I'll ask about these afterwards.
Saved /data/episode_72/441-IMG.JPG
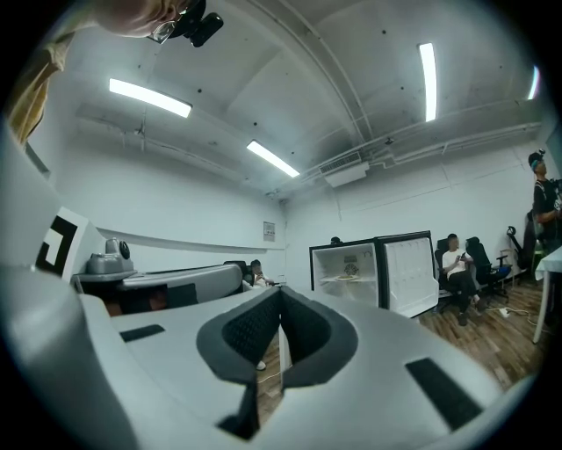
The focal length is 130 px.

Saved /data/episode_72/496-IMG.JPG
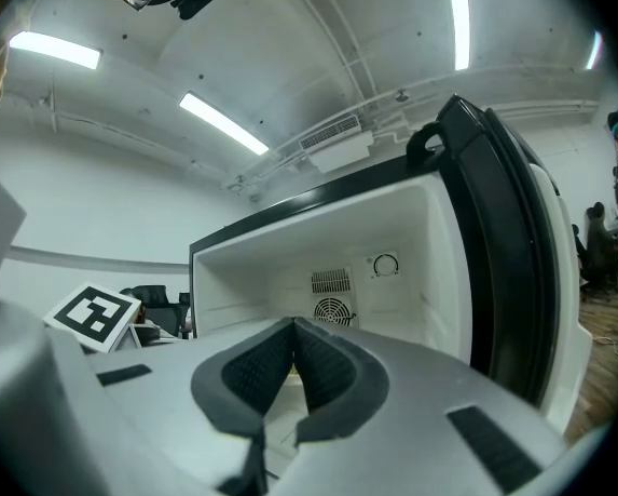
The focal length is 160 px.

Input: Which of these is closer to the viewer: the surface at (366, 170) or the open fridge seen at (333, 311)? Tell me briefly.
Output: The surface at (366, 170), I think.
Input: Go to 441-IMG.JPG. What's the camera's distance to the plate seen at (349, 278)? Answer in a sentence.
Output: The plate seen at (349, 278) sits about 0.74 metres away.
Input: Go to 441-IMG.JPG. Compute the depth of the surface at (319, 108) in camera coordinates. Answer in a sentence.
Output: That's 1.74 metres.
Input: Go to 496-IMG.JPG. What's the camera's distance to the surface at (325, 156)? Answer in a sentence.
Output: I'd estimate 2.24 metres.
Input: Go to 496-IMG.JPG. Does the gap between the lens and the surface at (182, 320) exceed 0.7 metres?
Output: yep
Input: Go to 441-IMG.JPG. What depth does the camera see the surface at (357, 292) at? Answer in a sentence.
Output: I'd estimate 0.73 metres.
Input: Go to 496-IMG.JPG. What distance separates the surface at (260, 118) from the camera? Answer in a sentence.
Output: It's roughly 1.93 metres from the lens.
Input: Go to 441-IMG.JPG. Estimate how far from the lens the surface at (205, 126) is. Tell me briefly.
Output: About 1.80 metres from the camera.
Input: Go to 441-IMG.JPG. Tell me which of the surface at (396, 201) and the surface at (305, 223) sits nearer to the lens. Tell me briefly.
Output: Closer: the surface at (396, 201)
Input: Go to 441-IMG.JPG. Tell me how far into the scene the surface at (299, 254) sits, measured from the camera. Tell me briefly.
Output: Roughly 3.69 metres.
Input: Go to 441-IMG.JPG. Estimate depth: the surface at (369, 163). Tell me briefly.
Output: Maybe 2.28 metres.
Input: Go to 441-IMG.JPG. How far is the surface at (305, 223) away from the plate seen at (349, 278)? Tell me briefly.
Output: Around 3.05 metres.
